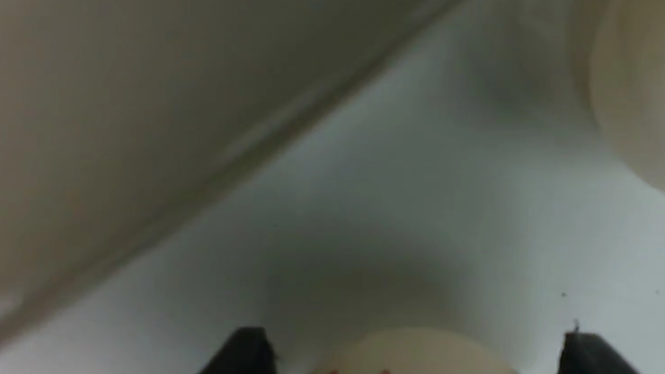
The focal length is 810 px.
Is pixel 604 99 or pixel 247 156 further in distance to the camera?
pixel 247 156

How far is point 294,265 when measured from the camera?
13.1 centimetres

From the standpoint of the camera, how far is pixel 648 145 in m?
0.106

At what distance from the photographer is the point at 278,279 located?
13.1 cm

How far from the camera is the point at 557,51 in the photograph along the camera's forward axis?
0.133 metres

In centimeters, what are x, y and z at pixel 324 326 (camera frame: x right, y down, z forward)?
(-0.1, 2.2, 13.0)

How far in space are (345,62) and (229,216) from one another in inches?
1.22

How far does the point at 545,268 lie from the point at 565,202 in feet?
0.037

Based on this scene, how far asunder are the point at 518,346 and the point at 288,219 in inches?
1.68

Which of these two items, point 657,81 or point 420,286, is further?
point 420,286

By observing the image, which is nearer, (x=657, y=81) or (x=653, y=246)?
(x=657, y=81)

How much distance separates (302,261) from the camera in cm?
13.1

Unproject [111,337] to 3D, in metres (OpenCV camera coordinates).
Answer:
(-0.034, 0.023, 0.130)

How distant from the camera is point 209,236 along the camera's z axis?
131 millimetres

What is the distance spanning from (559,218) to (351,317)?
38 millimetres

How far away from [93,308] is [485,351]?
0.062m

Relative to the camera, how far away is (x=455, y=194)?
0.432 ft

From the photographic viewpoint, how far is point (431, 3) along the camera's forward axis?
13.4 centimetres

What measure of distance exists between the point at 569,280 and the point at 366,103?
4.4 cm

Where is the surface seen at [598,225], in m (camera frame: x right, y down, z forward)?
(0.044, 0.006, 0.132)

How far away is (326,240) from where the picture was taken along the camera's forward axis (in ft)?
0.430
